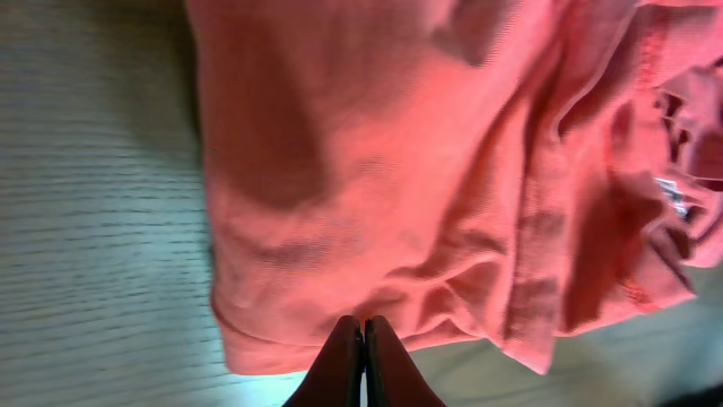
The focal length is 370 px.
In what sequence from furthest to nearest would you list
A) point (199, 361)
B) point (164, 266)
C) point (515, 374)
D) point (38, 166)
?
point (515, 374)
point (199, 361)
point (164, 266)
point (38, 166)

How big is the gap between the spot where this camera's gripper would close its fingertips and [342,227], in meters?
0.050

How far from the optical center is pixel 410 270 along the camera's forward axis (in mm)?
162

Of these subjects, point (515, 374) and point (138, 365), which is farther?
point (515, 374)

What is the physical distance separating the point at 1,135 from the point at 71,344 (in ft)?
0.281

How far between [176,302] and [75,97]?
0.294ft

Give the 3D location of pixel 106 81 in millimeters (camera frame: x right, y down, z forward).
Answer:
(-89, -42, 126)

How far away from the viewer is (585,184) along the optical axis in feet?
0.554

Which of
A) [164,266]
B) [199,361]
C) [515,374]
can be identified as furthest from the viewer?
[515,374]

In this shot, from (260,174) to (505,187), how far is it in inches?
3.94

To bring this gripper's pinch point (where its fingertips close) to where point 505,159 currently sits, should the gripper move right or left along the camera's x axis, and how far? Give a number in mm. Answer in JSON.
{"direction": "right", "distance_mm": 60}

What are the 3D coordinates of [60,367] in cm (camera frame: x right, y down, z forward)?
(-12.7, 6.8, 15.1)

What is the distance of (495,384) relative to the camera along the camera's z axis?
281 millimetres

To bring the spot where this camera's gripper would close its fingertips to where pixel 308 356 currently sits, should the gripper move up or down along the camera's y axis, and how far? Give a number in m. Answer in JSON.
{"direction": "down", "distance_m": 0.037}

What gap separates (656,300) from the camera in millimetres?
168

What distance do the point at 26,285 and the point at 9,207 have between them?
0.031m

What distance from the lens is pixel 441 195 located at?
0.152 meters

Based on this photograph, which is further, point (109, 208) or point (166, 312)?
point (166, 312)

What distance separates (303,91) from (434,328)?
134mm

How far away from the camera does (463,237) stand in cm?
15.9

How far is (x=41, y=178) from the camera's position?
0.127 meters

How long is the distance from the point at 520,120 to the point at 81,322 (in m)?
0.198

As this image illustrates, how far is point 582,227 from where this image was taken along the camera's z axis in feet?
0.573

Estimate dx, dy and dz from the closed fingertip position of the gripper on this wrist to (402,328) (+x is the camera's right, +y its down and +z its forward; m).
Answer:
(0.019, 0.026, 0.082)

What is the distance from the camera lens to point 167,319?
162 millimetres

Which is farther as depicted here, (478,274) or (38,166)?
(478,274)

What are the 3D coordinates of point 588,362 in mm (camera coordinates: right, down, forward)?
(200, 142, 326)
